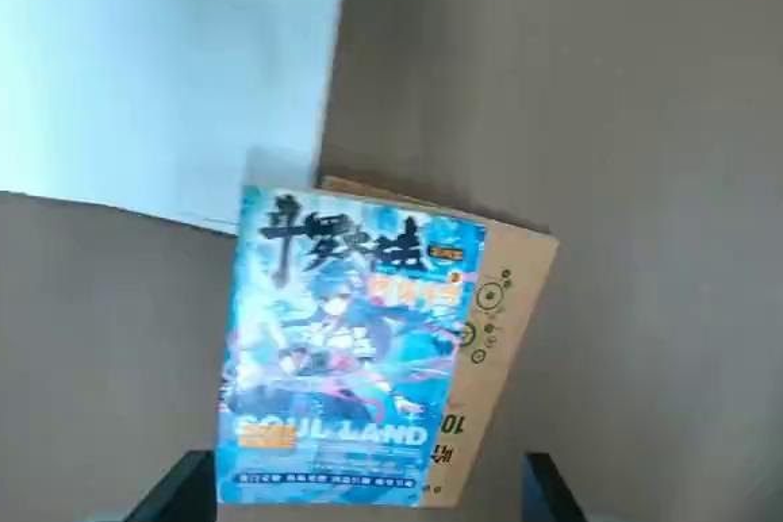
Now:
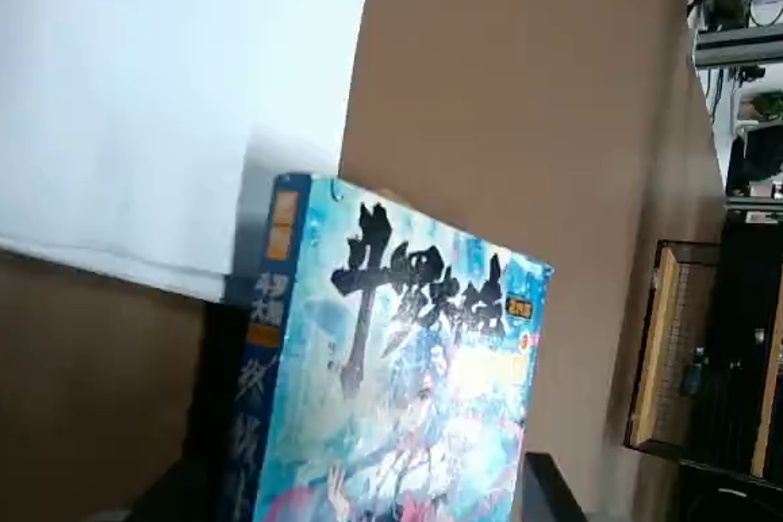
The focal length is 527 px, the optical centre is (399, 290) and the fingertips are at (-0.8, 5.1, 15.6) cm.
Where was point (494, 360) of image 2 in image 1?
[416, 285]
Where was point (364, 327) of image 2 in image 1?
[288, 255]
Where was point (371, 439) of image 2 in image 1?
[300, 312]
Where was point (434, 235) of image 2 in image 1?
[343, 207]
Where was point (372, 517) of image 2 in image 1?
[306, 352]
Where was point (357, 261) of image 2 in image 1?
[277, 223]
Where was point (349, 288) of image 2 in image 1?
[272, 236]
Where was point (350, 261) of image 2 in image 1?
[272, 223]
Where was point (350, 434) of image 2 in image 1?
[284, 306]
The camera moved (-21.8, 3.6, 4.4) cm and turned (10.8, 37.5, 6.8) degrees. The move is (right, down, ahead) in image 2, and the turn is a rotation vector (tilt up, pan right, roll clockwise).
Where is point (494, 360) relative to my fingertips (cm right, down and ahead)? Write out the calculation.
Same point in image 1: (416, 285)
Lens distortion: small
Corrected for the turn = (416, 285) rotated by (-10.8, -37.5, -6.8) degrees = (23, 422)
Shift in x = 23 - 494 = -471 px
Pixels from centre = 23 - 399 = -376 px
Depth = (focal length · move right - pixels from centre · move ahead) / shift = (527 · (-21.8) - (-376) · 4.4) / (-471) = (-11488.6 - (-1654.4)) / (-471) = -9834.2 / (-471) = 20.9 cm
Right of the camera = (x - centre x) · depth / focal length = (494 - 399) · 20.9 / 527 = 3.8 cm
Down from the camera = (y - centre y) · depth / focal length = (360 - 290) · 20.9 / 527 = 2.8 cm
From the fingertips = (right, down, depth) - fingertips = (3.8, 2.8, 20.9) - (-0.8, 5.1, 15.6) = (4.6, -2.3, 5.3) cm
Between the fingers? no
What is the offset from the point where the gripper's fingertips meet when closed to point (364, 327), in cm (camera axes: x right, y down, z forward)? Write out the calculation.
Same point in image 1: (288, 255)
Lens distortion: small
Corrected for the turn = (288, 255) rotated by (-10.8, -37.5, -6.8) degrees = (-219, 416)
Shift in x = -219 - 364 = -583 px
Pixels from centre = -219 - 399 = -618 px
Depth = (focal length · move right - pixels from centre · move ahead) / shift = (527 · (-21.8) - (-618) · 4.4) / (-583) = (-11488.6 - (-2719.2)) / (-583) = -8769.4 / (-583) = 15.0 cm
Right of the camera = (x - centre x) · depth / focal length = (364 - 399) · 15.0 / 527 = -1.0 cm
Down from the camera = (y - centre y) · depth / focal length = (327 - 290) · 15.0 / 527 = 1.1 cm
From the fingertips = (right, down, depth) - fingertips = (-1.0, 1.1, 15.0) - (-0.8, 5.1, 15.6) = (-0.2, -4.0, -0.6) cm
Between the fingers? no
